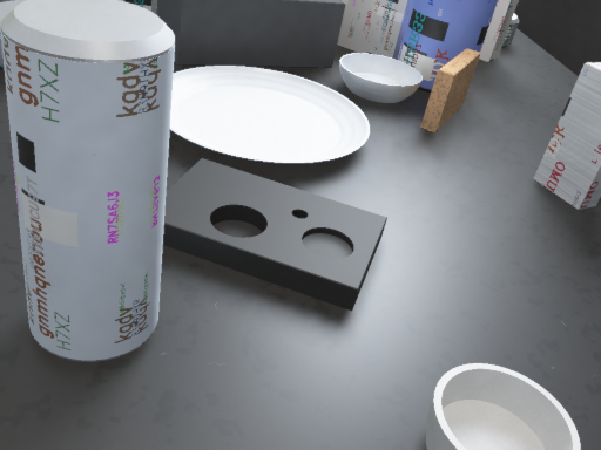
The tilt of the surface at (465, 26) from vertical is 0 degrees.
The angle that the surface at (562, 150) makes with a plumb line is 0 degrees.
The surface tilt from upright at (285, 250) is 90 degrees.
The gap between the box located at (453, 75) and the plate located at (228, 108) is 0.056 m.
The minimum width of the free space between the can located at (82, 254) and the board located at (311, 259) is 0.038 m.
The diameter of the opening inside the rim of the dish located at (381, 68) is 0.073 m.
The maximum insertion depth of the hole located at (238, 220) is 0.011 m.
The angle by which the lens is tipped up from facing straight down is 56 degrees.
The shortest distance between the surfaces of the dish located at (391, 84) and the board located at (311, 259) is 0.194 m.
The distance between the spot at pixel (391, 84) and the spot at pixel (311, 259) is 0.260 m.
